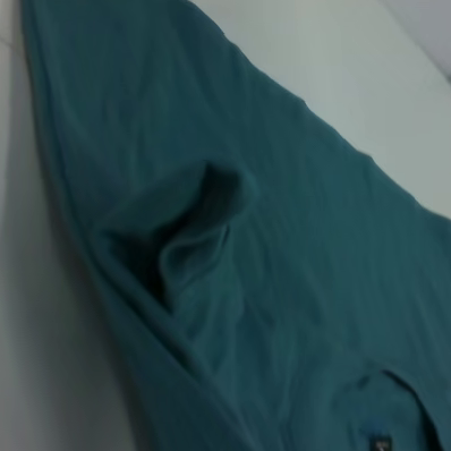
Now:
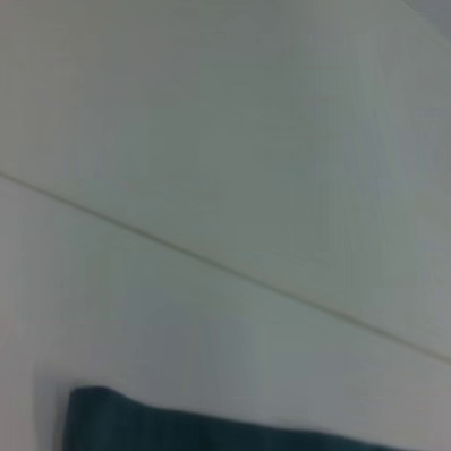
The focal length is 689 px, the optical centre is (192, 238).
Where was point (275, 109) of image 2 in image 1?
[217, 14]
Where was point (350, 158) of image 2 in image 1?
[280, 76]
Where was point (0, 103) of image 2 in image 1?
out of view
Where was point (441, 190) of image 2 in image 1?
[356, 125]
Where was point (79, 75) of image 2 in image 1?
out of view
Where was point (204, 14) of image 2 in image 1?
out of view
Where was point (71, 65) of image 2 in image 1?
out of view
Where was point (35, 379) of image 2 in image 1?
out of view
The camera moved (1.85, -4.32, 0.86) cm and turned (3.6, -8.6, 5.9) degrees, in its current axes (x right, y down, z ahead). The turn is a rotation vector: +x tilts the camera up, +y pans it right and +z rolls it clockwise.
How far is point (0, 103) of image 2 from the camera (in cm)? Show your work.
Match in image 1: out of view, so can't triangulate
Depth by eye ≈ 32.8 cm
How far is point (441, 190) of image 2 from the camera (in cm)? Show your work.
Match in image 1: (356, 125)
Lens distortion: small
Without the rotation = (356, 125) rotated by (-3.6, 8.6, -5.9) degrees = (457, 143)
Shift in y = 143 - 190 = -47 px
Pixels from centre = 143 - 238 = -95 px
Depth = (focal length · move down - pixels from centre · move ahead) / shift = (689 · (-4.32) - (-95) · 0.86) / (-47) = (-2976.48 - (-81.7)) / (-47) = -2894.78 / (-47) = 61.6 cm
